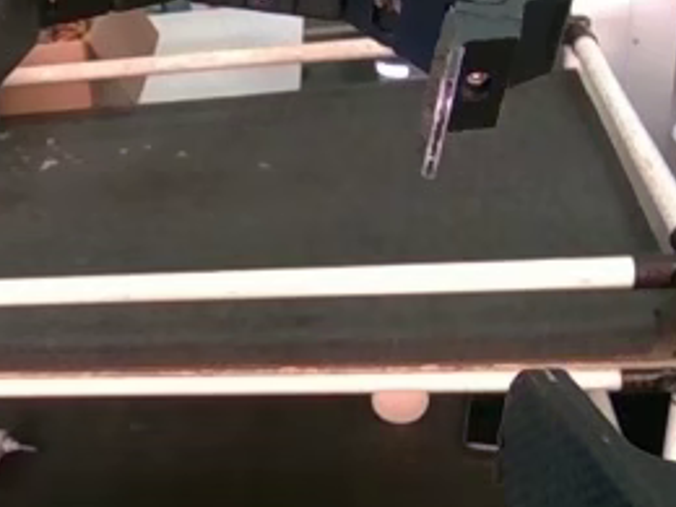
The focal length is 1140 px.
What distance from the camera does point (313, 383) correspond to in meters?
1.182

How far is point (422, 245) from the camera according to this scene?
4.091ft

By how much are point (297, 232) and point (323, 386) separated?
0.195m

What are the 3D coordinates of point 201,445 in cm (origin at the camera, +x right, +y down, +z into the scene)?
(-20.3, 28.6, 167.4)

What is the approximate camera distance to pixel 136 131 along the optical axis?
1.645 m

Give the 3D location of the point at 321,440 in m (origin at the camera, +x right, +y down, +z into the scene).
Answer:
(-0.028, 0.278, 1.700)

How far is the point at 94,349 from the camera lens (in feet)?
3.863

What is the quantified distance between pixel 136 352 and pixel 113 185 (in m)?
0.337

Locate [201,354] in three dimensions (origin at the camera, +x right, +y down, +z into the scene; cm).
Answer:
(-14.3, 10.6, 118.0)

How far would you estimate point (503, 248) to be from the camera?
1237mm

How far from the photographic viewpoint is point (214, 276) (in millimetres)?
1163

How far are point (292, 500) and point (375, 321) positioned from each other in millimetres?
475

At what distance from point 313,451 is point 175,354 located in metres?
0.551

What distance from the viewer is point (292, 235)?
1288 millimetres

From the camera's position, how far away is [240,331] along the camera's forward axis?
46.81 inches

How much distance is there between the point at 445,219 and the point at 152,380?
0.373 m

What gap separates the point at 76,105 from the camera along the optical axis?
177.1cm
